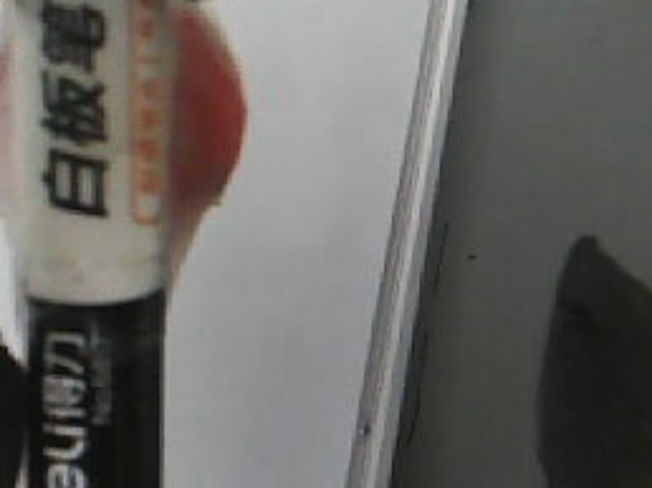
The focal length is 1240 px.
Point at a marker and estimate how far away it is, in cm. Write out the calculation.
Pixel: (89, 24)
Edge pixels: (25, 327), (161, 325)
Apparent size = √((161 − 25)² + (327 − 325)²) = 136 px
Real size ≈ 1.3 cm
Distance from the camera = focal length × real size ÷ apparent size = 1240 × 1.3 ÷ 136 = 11.9 cm
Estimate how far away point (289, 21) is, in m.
0.438
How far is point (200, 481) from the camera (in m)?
0.397
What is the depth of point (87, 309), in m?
0.121
